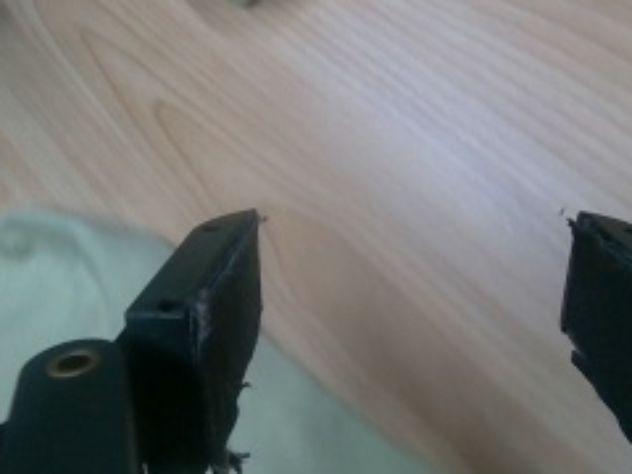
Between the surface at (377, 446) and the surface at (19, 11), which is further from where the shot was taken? The surface at (19, 11) lies farther out.
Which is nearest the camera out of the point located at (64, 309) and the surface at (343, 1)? The point located at (64, 309) is closer.
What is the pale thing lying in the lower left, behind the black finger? A pale green piece of fabric
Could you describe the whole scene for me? Two worn black gripper fingers reach in from the left and right over a light surface with a wood-grain pattern. A pale green piece of fabric lies at the lower left, partly hidden behind the left finger. The view is slightly blurry, and a small part of something dark shows at the top edge.
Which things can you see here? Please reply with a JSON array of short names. ["black gripper fingers", "pale green cloth", "light wood-grain surface"]
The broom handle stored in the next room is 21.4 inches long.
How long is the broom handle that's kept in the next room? The broom handle is 21.4 inches long.
